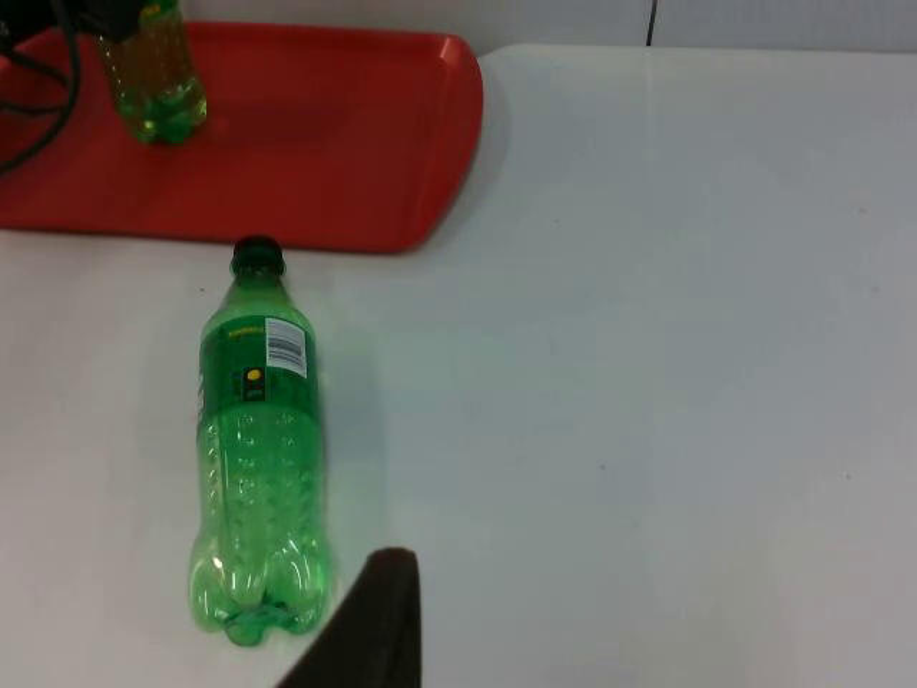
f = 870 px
The estimated width of the bottle at (260, 555) is 6 cm.
The estimated depth of the red tray from the camera is 65 cm.
Between the bottle at (260, 555) and the black cap at (255, 254), the one more in the foreground is the bottle.
